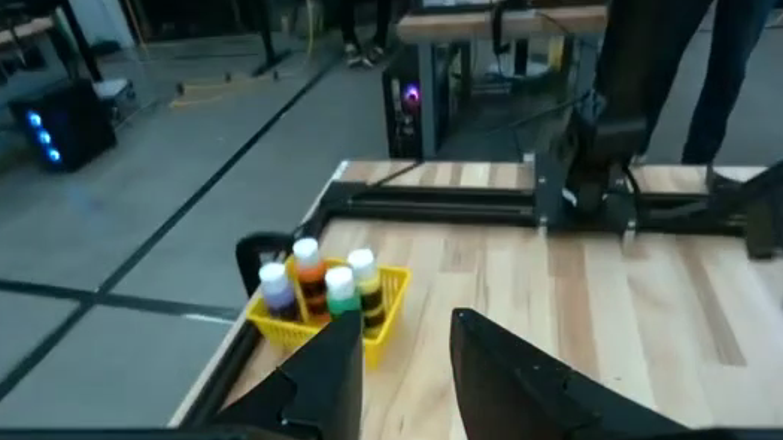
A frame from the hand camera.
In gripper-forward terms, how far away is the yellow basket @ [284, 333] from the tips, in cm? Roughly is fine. 35 centimetres
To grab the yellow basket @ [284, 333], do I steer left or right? left
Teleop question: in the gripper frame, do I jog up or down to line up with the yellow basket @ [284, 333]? down
